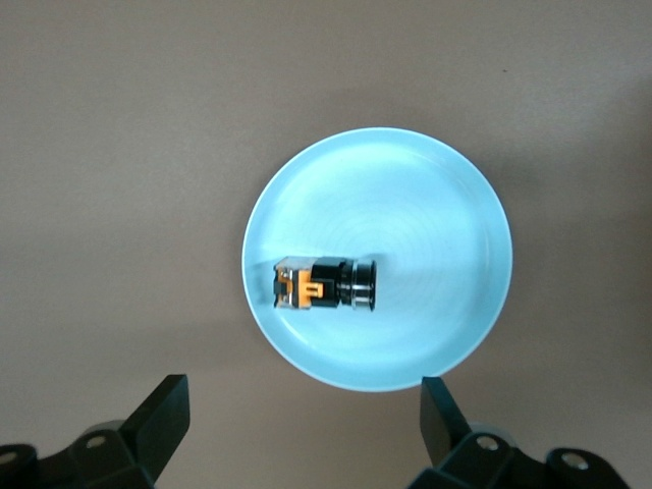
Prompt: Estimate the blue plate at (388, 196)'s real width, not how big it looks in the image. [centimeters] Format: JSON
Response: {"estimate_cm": 18.5}

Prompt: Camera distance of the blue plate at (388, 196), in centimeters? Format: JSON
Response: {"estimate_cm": 27.8}

